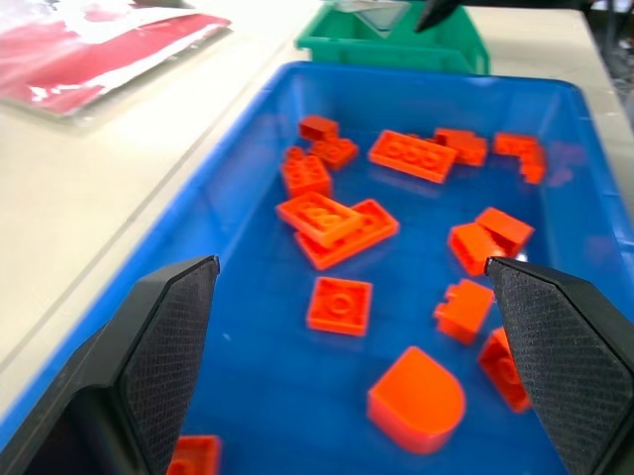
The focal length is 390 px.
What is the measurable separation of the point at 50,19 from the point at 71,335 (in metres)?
0.589

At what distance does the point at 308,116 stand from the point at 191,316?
0.292 meters

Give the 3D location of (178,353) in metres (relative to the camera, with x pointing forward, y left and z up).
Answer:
(0.073, 0.026, -0.022)

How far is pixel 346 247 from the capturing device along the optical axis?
239 millimetres

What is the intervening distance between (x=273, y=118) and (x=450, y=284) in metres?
0.178

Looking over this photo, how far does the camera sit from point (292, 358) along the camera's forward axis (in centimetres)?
20.1

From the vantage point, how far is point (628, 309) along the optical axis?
0.510 ft

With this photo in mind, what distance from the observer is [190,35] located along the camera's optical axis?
0.492m

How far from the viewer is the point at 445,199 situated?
0.277 m

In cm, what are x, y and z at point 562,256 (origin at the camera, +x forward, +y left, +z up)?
(22.3, -14.1, -1.1)

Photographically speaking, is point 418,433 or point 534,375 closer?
point 534,375

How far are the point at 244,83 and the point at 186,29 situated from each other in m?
0.133

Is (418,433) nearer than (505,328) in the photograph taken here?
No

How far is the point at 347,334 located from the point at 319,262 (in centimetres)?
4.8

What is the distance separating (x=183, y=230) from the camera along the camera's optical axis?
208mm

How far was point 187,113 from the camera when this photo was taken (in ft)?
1.332

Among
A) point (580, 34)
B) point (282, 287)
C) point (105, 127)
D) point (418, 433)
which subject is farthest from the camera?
point (580, 34)

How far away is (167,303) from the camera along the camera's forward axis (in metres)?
0.070

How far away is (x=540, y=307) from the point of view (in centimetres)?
7.6

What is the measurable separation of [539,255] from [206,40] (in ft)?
1.709

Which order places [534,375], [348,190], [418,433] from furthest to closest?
[348,190], [418,433], [534,375]

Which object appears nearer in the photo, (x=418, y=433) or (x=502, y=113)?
(x=418, y=433)

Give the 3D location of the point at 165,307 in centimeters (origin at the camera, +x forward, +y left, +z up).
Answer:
(6.9, 2.7, -1.2)
